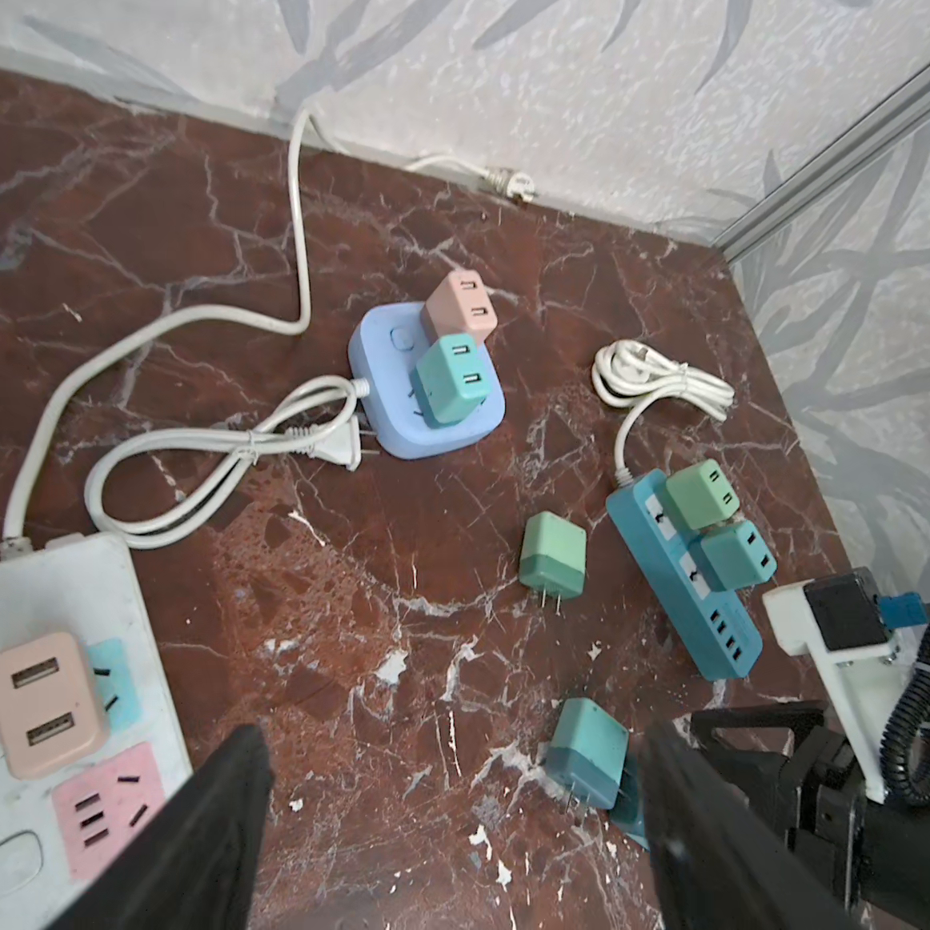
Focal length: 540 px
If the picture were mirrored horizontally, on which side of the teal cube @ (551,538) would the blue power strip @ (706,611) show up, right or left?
left
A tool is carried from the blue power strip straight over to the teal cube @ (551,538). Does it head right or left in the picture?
left
